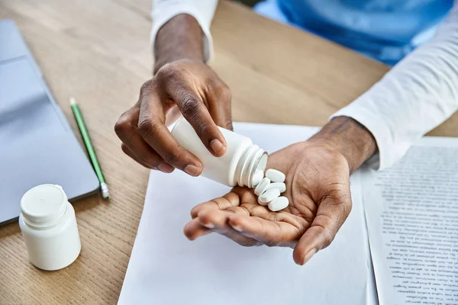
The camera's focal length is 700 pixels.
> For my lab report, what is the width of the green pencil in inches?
0.3 in
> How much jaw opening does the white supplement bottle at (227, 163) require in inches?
1.9 in
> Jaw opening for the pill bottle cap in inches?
1.7 in
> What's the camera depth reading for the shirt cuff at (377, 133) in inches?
32.0 in
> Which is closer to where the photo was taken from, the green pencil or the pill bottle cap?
The pill bottle cap
